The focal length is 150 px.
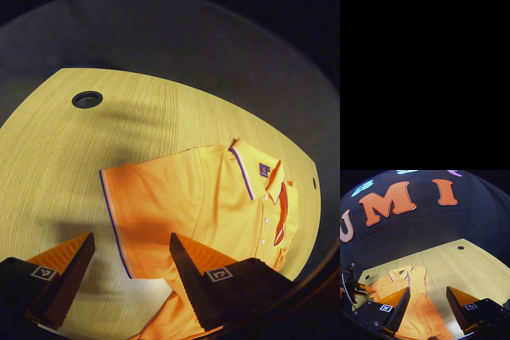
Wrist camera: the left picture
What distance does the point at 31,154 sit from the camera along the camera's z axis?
14.6 cm

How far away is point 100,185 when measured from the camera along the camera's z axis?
168mm

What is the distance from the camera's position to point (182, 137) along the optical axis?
236mm

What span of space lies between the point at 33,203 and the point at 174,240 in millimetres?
178

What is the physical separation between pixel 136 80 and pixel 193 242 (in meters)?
0.336

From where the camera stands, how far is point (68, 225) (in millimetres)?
136

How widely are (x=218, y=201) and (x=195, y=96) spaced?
24.9 centimetres

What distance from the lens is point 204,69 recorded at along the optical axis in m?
0.260

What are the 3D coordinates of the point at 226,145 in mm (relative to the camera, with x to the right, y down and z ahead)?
(108, -51, 265)

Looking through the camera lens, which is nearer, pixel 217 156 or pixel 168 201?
pixel 168 201

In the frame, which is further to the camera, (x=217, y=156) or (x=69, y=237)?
(x=217, y=156)

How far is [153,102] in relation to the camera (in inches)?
9.80

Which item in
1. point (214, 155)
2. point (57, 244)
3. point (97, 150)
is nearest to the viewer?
point (57, 244)

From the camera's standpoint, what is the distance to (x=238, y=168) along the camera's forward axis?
23.5 cm

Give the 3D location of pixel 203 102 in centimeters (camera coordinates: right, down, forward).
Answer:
(8.2, -16.3, 29.5)

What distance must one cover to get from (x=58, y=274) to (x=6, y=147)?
0.239 meters

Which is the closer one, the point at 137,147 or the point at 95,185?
the point at 95,185

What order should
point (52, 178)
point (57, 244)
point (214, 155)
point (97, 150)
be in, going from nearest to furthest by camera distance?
point (57, 244) < point (52, 178) < point (97, 150) < point (214, 155)

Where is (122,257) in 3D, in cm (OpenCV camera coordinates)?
(-4.8, 11.6, 14.1)

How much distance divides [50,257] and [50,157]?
5.98 inches

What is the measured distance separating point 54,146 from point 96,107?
103 mm

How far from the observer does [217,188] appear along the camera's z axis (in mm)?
207

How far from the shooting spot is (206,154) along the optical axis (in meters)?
0.223
